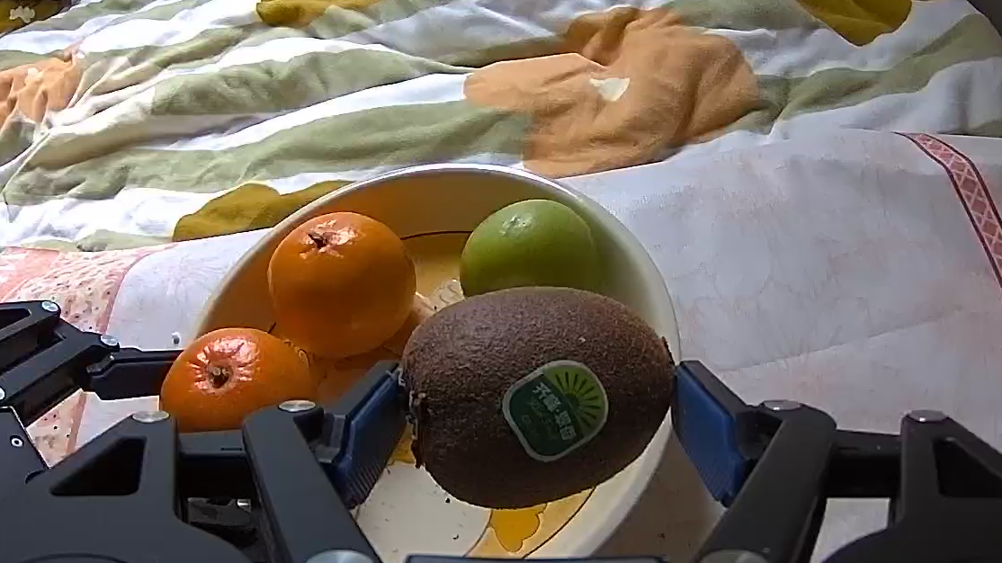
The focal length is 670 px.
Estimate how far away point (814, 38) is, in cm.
64.7
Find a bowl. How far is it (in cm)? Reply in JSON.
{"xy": [432, 208], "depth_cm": 30.5}
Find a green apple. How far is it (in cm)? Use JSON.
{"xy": [526, 244], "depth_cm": 24.1}
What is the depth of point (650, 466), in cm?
19.6
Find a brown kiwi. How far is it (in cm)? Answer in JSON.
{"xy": [536, 390], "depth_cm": 11.8}
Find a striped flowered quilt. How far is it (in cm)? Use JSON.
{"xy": [567, 13], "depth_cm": 72.6}
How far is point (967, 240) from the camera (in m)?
0.264
